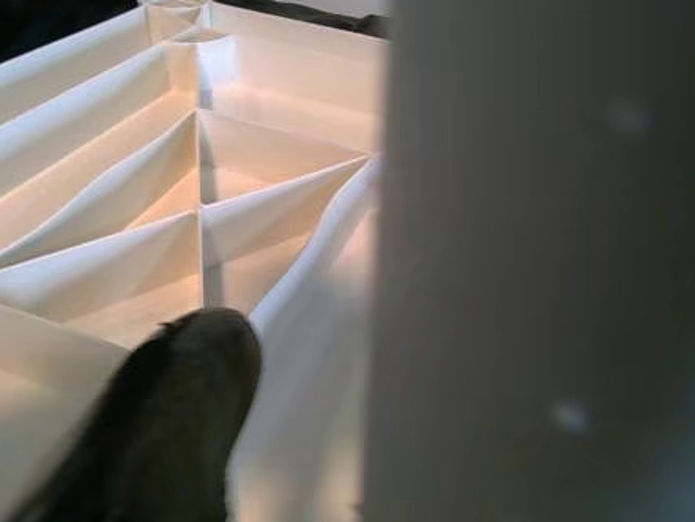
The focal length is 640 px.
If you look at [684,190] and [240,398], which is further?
[240,398]

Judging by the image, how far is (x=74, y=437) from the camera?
0.069 m

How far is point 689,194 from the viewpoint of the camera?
0.133ft

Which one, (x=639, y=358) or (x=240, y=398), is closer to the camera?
(x=639, y=358)

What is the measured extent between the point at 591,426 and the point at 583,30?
3.5cm

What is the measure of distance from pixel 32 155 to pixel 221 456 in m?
0.271

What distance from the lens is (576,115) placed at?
0.210 feet

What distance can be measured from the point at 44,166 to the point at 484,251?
0.932 feet

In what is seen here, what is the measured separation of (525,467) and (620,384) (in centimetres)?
1.3

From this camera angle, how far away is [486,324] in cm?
6.1

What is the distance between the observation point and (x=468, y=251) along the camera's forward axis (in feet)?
0.211

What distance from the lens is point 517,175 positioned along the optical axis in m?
0.066

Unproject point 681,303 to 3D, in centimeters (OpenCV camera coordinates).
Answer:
(2.4, 0.3, 4.5)

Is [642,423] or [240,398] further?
[240,398]

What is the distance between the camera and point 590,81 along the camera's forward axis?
0.141ft

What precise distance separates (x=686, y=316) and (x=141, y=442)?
54mm

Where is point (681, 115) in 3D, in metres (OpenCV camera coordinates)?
(0.021, -0.009, 0.040)

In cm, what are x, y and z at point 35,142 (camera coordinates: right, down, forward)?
(-15.0, -5.7, 30.9)

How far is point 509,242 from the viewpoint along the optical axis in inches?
2.24

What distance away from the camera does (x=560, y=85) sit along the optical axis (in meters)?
0.067
